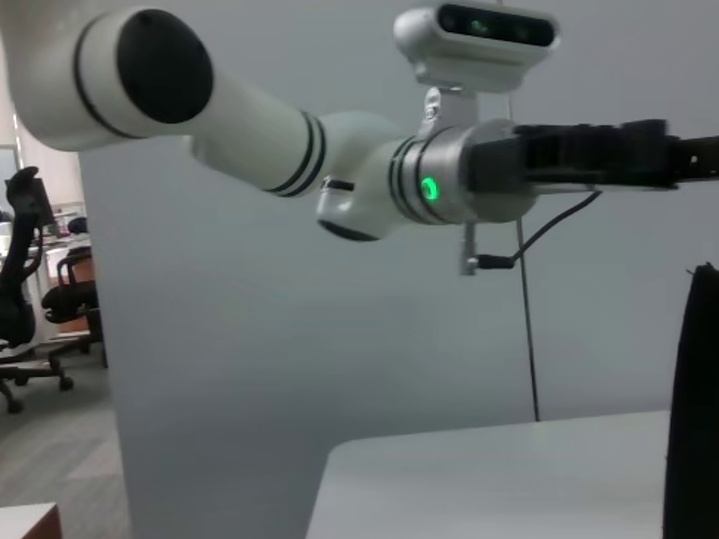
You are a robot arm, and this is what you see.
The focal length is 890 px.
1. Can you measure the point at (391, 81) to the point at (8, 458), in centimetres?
253.5 centimetres.
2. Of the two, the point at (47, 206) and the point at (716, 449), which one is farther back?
The point at (47, 206).
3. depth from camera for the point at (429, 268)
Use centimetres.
89.1 centimetres.
